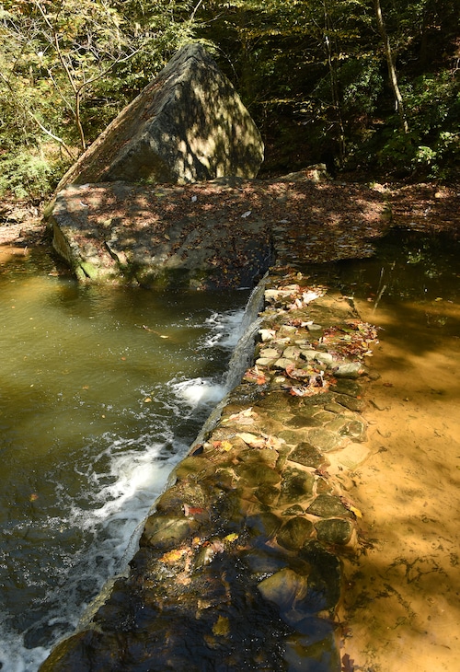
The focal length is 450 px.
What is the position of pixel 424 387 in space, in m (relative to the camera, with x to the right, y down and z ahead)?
(1.57, 0.41, 3.62)

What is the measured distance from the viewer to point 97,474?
396cm

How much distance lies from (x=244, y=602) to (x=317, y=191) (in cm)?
907

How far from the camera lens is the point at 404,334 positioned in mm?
4504

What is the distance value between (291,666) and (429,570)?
843 mm

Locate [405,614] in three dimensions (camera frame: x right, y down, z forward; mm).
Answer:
(770, 1223, 1970)

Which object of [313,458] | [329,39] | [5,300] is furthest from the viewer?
[329,39]

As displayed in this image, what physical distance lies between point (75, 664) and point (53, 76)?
15456 millimetres

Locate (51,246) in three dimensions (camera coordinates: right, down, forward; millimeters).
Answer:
(-4294, -2164, 10812)

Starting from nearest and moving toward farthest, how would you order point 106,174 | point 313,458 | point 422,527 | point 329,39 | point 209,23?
point 422,527 < point 313,458 < point 106,174 < point 329,39 < point 209,23

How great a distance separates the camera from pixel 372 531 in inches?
93.4

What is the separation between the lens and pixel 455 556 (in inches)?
88.0

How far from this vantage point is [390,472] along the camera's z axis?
277 cm

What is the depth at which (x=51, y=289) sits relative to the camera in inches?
322

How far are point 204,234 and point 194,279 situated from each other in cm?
110

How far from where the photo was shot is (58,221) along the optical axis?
896 centimetres

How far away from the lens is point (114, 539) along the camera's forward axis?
11.0 ft

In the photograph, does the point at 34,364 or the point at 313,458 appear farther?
the point at 34,364

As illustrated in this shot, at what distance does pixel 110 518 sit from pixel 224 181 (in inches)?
327

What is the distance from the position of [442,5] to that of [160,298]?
34.7 ft

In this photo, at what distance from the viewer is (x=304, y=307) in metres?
5.04

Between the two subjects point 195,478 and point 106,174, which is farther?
point 106,174
